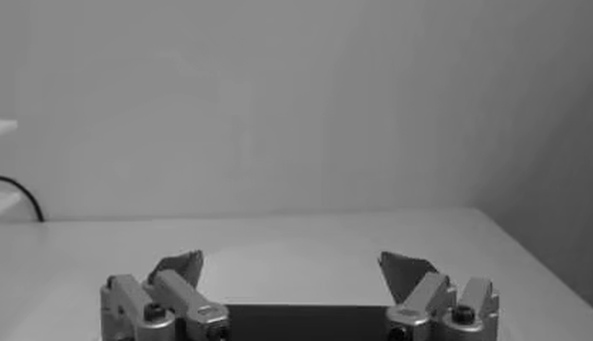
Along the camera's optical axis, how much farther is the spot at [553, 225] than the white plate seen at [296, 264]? About 7.2 in
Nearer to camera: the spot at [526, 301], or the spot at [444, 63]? The spot at [526, 301]
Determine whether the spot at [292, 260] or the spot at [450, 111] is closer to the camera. The spot at [292, 260]
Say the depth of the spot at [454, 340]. About 5.9 in
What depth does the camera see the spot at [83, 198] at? About 26.1 in
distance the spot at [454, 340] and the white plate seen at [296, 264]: About 14.0 in
